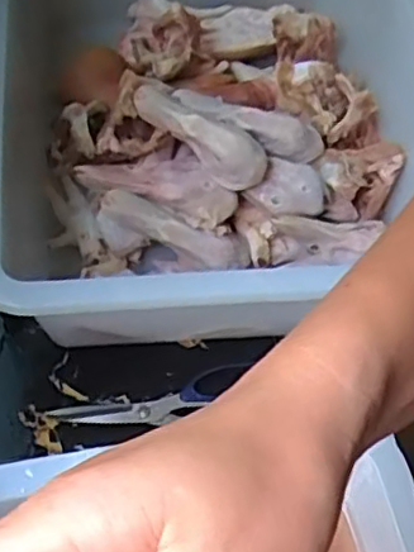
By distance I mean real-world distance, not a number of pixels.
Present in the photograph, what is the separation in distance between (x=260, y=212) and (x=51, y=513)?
0.484m

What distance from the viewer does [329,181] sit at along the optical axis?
2.108 feet

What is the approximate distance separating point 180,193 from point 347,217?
156 mm

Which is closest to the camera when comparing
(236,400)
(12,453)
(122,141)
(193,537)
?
(193,537)

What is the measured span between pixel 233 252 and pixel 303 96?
6.33 inches

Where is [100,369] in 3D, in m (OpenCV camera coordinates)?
(-0.089, 0.077, 0.621)

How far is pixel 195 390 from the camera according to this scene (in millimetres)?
611

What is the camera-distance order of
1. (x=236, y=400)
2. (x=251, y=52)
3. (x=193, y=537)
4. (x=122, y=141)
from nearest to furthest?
1. (x=193, y=537)
2. (x=236, y=400)
3. (x=122, y=141)
4. (x=251, y=52)

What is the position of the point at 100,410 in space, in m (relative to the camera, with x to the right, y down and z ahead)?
(-0.086, 0.108, 0.600)

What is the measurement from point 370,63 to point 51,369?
0.442 meters

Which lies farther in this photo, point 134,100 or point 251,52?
point 251,52

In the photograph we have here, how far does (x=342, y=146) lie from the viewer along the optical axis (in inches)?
26.41

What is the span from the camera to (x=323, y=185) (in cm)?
64.3

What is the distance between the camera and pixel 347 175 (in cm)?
64.5

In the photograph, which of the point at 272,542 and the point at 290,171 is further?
the point at 290,171

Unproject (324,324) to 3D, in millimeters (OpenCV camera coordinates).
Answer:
(39, 16, 251)

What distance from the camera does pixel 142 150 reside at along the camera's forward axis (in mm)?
642

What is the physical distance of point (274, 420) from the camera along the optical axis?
21.4cm

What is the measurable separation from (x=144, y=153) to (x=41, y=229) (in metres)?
0.112

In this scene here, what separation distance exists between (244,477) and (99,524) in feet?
0.129

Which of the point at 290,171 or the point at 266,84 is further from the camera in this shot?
the point at 266,84

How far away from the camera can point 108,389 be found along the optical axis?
0.611m

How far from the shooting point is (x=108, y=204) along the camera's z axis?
2.029 feet
